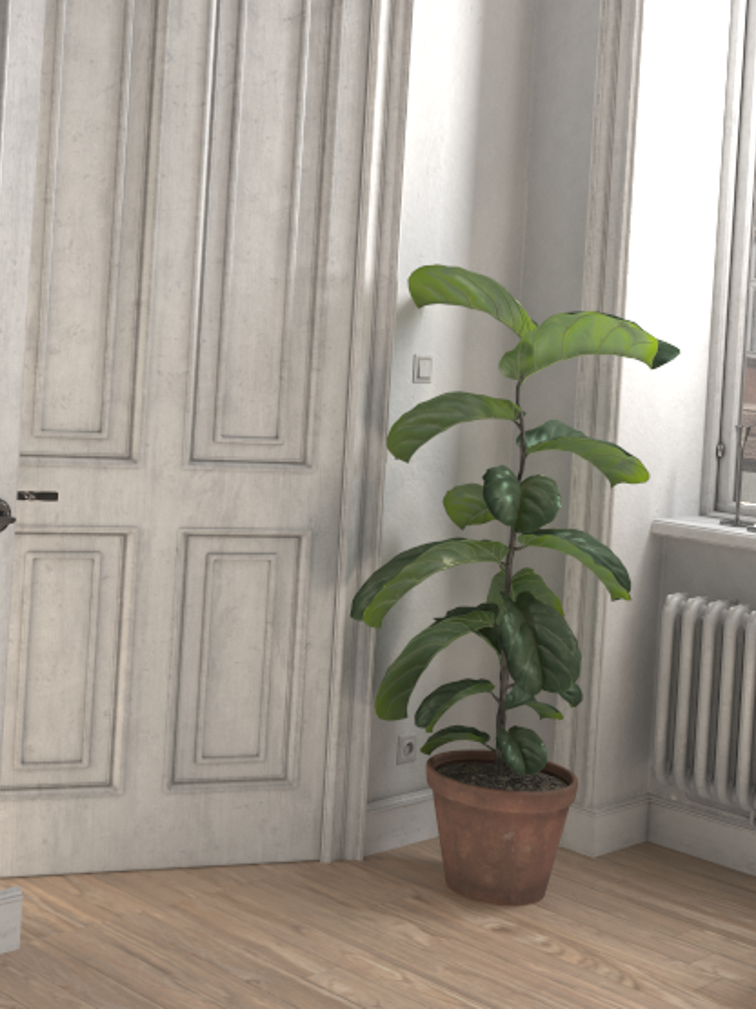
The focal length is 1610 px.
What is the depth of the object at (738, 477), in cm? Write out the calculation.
Edges: (738, 425), (734, 526)
True size ≈ 29.3 cm
Apparent size = √((738 − 734)² + (526 − 425)²) = 101 px
Distance = focal length × true size / apparent size = 1610 × 29.3 / 101 = 467.1 cm
